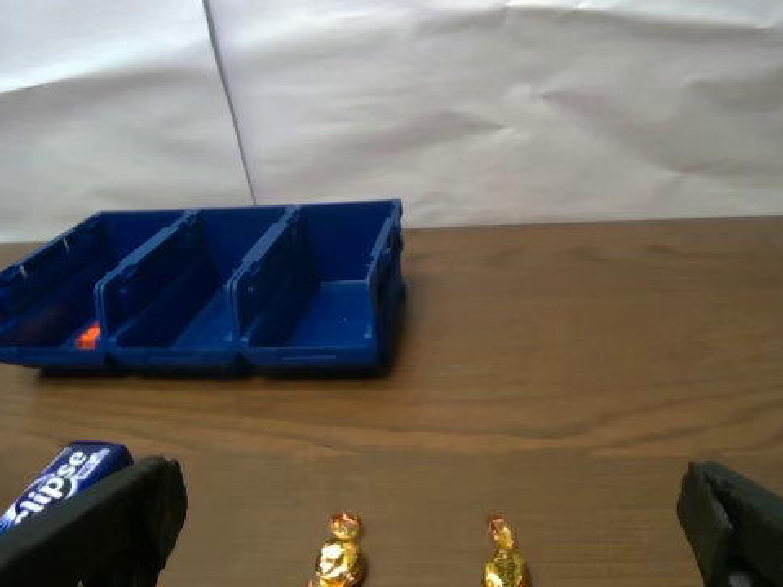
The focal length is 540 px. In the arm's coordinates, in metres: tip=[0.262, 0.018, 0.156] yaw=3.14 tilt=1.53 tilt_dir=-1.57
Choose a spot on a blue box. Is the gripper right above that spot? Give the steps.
Blue box: at (173, 278)
Where the gripper would land: below the image
Offset right in the image ≈ -0.229 m
Offset up in the image ≈ 0.307 m
Image right, in the arm's axes = (cos(yaw), sin(yaw)) = (cos(3.14), sin(3.14)) = (-1.000, 0.002)
Image up, in the arm's axes = (-sin(yaw), cos(yaw)) = (-0.002, -1.000)
Move = offset right · image right + offset up · image up = -0.229 · (-1.000, 0.002) + 0.307 · (-0.002, -1.000) = (0.228, -0.307) m
New position = tip + move = (0.262, 0.018) + (0.228, -0.307) = (0.490, -0.289) m
Length of the move = √(0.228² + (-0.307)²) = 0.382 m
Lined up (within 0.02 m)? 0.382 ≥ 0.02, so no
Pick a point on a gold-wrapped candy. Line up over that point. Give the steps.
Gold-wrapped candy: at (340, 563)
Where the gripper would land: below the image
Offset right in the image ≈ -0.059 m
Offset up in the image ≈ 0.078 m
Image right, in the arm's axes = (cos(yaw), sin(yaw)) = (cos(3.14), sin(3.14)) = (-1.000, 0.002)
Image up, in the arm's axes = (-sin(yaw), cos(yaw)) = (-0.002, -1.000)
Move = offset right · image right + offset up · image up = -0.059 · (-1.000, 0.002) + 0.078 · (-0.002, -1.000) = (0.059, -0.078) m
New position = tip + move = (0.262, 0.018) + (0.059, -0.078) = (0.321, -0.060) m
Length of the move = √(0.059² + (-0.078)²) = 0.098 m
Lined up before moving (within 0.02 m)? 0.098 ≥ 0.02, so no
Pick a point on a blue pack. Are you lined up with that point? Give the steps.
Blue pack: at (87, 462)
Where the gripper would land: below the image
Offset right in the image ≈ -0.211 m
Offset up in the image ≈ 0.136 m
Image right, in the arm's axes = (cos(yaw), sin(yaw)) = (cos(3.14), sin(3.14)) = (-1.000, 0.002)
Image up, in the arm's axes = (-sin(yaw), cos(yaw)) = (-0.002, -1.000)
Move = offset right · image right + offset up · image up = -0.211 · (-1.000, 0.002) + 0.136 · (-0.002, -1.000) = (0.211, -0.136) m
New position = tip + move = (0.262, 0.018) + (0.211, -0.136) = (0.473, -0.118) m
Length of the move = √(0.211² + (-0.136)²) = 0.251 m
Lined up (within 0.02 m)? 0.251 ≥ 0.02, so no
